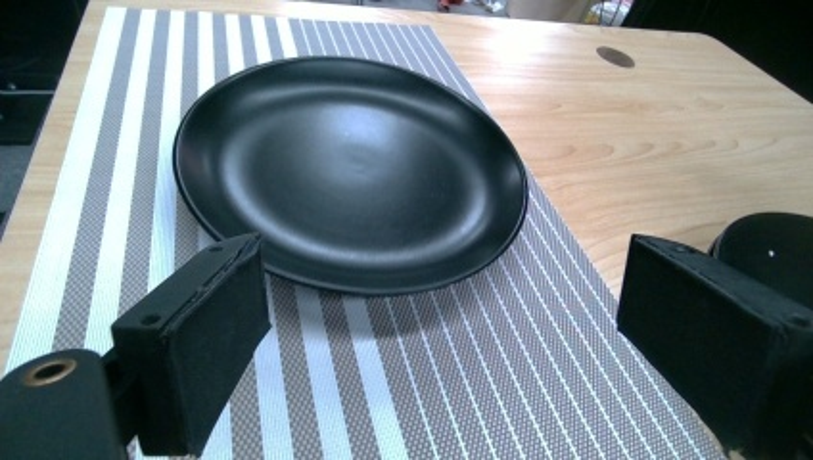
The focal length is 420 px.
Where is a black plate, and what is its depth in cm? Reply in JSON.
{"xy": [340, 158], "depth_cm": 27.8}
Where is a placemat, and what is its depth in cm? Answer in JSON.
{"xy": [484, 368], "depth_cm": 20.4}
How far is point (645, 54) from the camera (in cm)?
52.8
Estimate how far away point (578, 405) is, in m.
0.20
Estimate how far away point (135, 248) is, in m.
0.21
